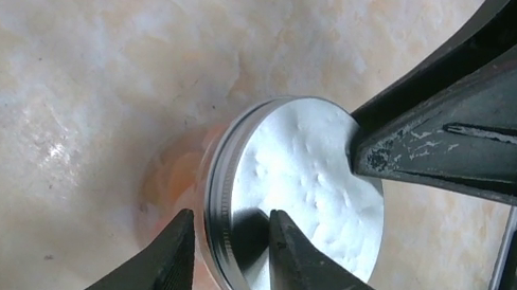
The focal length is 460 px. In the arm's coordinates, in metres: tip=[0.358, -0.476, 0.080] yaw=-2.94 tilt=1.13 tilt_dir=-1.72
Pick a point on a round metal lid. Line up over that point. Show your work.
Round metal lid: at (281, 170)
Spot straight below the gripper: (231, 222)
Error right in the picture ≈ 0.017 m
Error up in the picture ≈ 0.017 m
Picture right, in the arm's axes = (cos(yaw), sin(yaw)) = (cos(-2.94), sin(-2.94)) = (-0.980, -0.200)
Picture up, in the arm's axes = (-sin(yaw), cos(yaw)) = (0.200, -0.980)
Move = error right × picture right + error up × picture up = 0.017 × (-0.980, -0.200) + 0.017 × (0.200, -0.980) = (-0.013, -0.020) m
Goal = tip + move = (0.358, -0.476) + (-0.013, -0.020) = (0.345, -0.496) m
Distance to move = √((-0.013)² + (-0.020)²) = 0.024 m
Lined up before moving (within 0.02 m)? 0.024 ≥ 0.02, so no
